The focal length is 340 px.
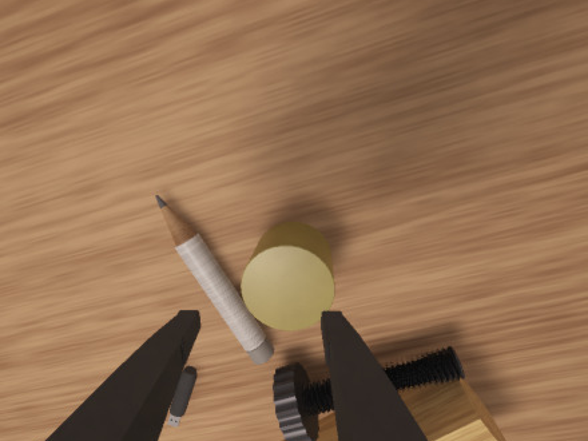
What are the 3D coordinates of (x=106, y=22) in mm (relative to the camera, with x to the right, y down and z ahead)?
(-103, -108, 189)

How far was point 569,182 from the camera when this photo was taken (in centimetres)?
19.5

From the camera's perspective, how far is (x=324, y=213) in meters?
0.209

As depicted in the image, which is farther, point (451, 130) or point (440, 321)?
point (440, 321)

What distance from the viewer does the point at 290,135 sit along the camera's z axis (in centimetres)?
19.8

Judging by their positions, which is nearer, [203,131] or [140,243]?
[203,131]

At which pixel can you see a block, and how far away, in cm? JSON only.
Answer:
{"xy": [440, 424], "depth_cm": 18.8}

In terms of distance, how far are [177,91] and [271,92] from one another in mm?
54

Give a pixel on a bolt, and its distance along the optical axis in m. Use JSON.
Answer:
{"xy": [318, 396], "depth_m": 0.212}

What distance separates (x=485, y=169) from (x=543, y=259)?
69mm

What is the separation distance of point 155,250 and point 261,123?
0.354 ft

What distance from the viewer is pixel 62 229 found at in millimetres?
224

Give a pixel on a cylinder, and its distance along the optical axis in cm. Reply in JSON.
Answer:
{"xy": [289, 277], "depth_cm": 17.4}

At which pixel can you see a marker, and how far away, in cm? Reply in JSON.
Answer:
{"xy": [217, 286], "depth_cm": 21.0}

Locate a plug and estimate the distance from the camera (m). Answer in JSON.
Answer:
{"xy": [182, 396], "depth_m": 0.241}

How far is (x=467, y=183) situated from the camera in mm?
199

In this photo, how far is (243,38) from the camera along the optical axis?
0.612ft

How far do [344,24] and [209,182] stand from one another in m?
0.114

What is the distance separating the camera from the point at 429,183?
0.200 meters

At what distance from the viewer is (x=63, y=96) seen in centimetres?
20.1

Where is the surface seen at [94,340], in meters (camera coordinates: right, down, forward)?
(-0.147, 0.088, 0.247)
